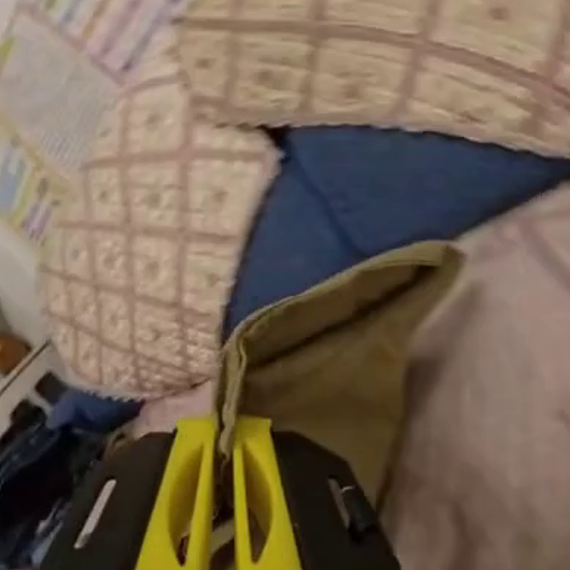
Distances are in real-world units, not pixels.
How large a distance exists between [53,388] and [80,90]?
1100 mm

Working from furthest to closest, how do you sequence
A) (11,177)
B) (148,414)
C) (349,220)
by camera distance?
(11,177) → (148,414) → (349,220)

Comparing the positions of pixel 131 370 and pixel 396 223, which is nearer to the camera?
pixel 396 223

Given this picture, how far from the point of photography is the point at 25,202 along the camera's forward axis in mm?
1410

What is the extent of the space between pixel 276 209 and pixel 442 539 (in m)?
0.553

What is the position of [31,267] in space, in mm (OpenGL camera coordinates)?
(-1038, 133, -1553)

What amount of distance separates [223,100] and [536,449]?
65.9cm

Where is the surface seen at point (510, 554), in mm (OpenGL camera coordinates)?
(120, -124, -161)

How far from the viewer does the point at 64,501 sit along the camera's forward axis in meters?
0.713

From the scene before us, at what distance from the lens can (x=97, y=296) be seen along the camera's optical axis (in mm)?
925

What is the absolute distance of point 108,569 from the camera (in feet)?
0.185

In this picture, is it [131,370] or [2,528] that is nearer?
[2,528]

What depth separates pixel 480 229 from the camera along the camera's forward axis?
542 millimetres

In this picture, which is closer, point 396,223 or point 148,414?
point 396,223

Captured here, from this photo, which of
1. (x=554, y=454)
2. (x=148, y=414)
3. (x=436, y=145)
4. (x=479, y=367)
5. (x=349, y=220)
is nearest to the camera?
(x=554, y=454)

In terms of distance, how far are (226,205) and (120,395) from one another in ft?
1.845

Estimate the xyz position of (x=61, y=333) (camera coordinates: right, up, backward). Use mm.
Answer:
(-650, -110, -1098)

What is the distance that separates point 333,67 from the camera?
0.547m

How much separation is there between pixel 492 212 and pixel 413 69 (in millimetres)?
202

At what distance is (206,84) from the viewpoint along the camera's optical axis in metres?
0.686

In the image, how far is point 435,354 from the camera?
1.233ft

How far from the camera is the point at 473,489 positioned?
211mm

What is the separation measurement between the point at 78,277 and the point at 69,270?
43 mm
